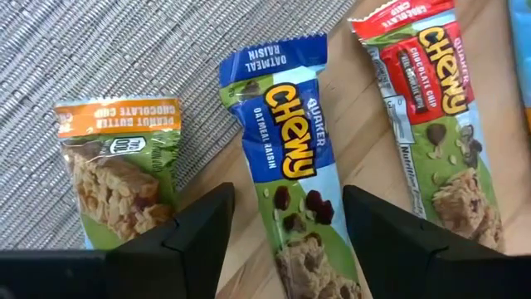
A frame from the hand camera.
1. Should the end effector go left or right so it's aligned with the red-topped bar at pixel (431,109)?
right
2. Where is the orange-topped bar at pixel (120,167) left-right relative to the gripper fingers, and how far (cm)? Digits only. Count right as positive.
-5.2
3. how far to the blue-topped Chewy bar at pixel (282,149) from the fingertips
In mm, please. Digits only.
33
